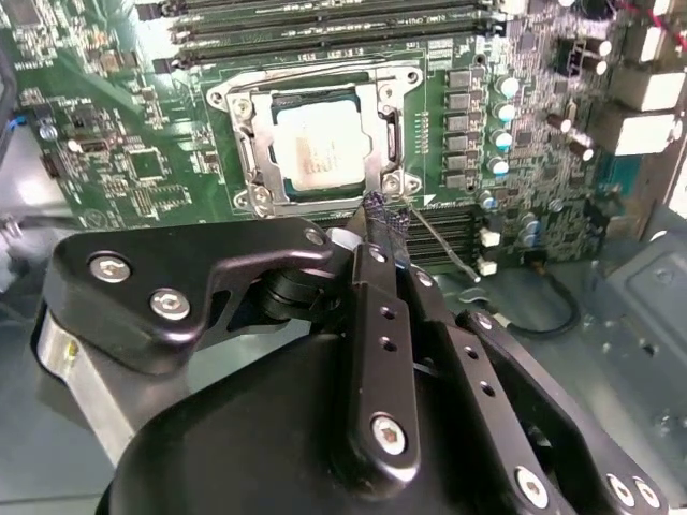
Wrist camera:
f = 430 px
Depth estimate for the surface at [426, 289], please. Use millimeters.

118mm.

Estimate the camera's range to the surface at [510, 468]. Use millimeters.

65mm.

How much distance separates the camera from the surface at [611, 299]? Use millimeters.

208mm.

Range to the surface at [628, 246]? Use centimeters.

23cm.

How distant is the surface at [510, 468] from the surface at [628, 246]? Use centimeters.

21cm.

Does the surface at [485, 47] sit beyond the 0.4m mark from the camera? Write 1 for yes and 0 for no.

0

